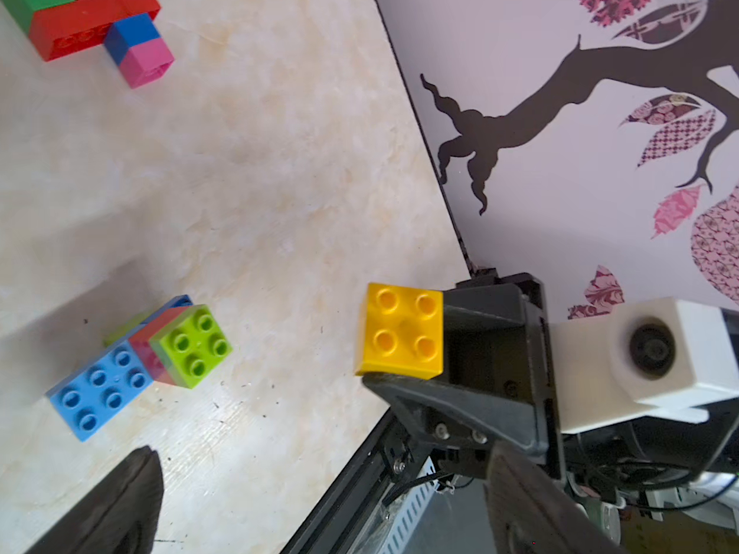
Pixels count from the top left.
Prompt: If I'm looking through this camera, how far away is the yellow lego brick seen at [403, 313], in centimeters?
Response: 16.3

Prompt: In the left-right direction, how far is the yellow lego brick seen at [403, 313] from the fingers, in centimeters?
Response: 3.5 to the right

